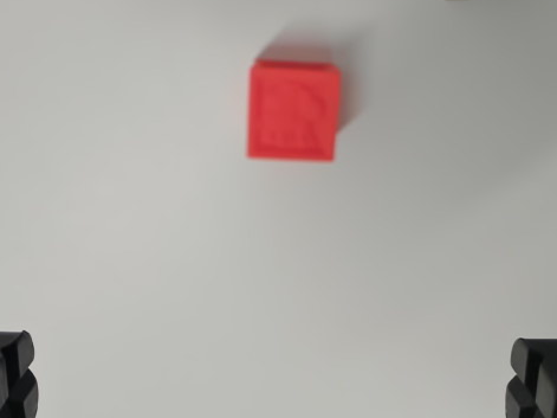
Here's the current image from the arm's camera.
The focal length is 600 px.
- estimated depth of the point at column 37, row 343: 0.468 m
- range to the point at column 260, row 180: 0.423 m
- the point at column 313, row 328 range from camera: 0.461 m
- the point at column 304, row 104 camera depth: 0.355 m
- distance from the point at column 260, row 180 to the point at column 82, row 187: 0.127 m
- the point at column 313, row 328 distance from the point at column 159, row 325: 0.118 m
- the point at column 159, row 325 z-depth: 0.461 m
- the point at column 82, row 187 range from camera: 0.427 m
